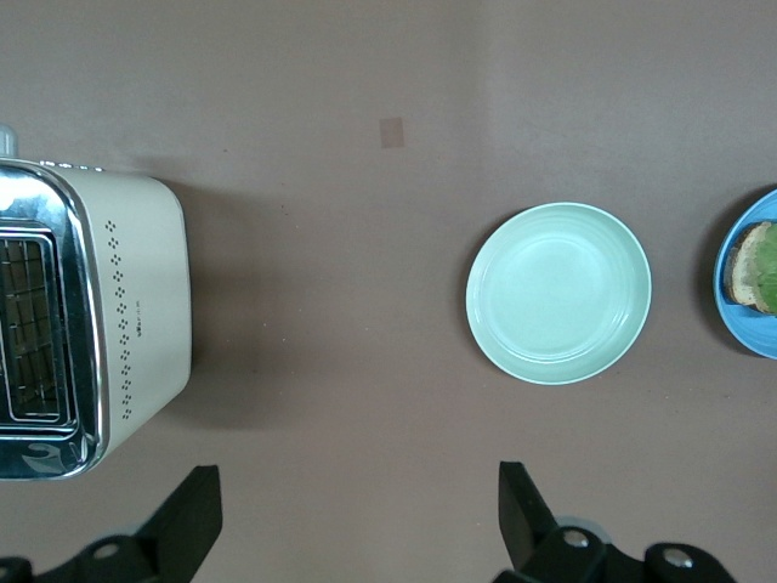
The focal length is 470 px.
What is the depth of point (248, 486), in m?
0.569
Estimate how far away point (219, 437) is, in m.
0.556
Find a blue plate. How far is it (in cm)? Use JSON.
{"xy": [754, 328], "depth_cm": 51.7}
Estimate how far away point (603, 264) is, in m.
0.508
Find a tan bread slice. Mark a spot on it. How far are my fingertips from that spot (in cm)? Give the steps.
Where the fingertips would meet: pixel (362, 474), depth ≈ 16.4 cm
Tan bread slice: pixel (741, 286), depth ≈ 50.2 cm
Ahead = object depth − fingertip depth = 50.2 − 16.4 = 33.8 cm
Right of the fingertips ≈ 38.6 cm
Down from the fingertips ≈ -7.4 cm
Straight-line distance = √(ahead² + right² + down²) = √(33.8² + 38.6² + (-7.4)²) = 51.8 cm
